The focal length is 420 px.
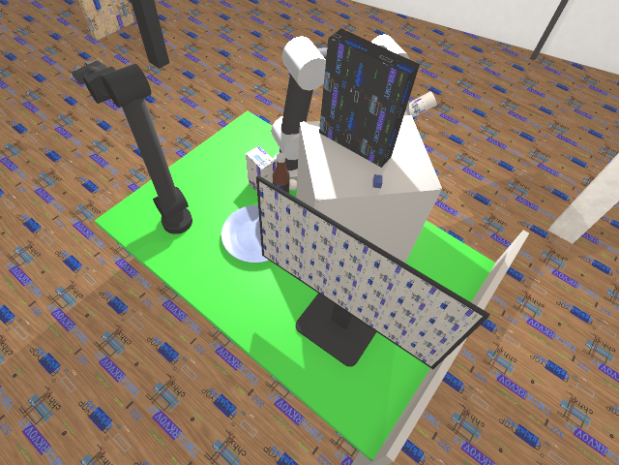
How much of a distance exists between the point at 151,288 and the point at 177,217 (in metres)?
0.795

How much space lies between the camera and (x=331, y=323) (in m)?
1.291

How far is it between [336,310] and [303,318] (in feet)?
0.410

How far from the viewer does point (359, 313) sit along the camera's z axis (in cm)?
112.3

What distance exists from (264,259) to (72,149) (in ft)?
5.996

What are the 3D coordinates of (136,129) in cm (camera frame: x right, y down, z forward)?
(-45.4, -27.1, 109.4)

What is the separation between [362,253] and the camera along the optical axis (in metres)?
0.910

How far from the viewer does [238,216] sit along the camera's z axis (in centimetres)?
149.1

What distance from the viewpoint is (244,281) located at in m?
1.366

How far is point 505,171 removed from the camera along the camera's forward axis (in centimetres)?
263.2

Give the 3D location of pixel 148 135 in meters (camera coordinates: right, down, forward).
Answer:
(-0.434, -0.262, 1.119)

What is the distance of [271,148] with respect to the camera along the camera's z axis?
1.709 m

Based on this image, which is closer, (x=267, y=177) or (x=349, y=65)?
(x=349, y=65)

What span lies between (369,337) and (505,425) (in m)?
0.979

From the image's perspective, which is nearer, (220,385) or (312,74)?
(312,74)

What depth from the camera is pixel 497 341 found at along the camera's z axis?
200.0cm

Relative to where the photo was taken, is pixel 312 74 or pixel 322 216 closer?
pixel 322 216

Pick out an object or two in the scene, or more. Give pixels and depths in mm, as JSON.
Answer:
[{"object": "box", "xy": [259, 166], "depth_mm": 1435}, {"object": "monitor", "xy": [359, 286], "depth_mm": 1020}]
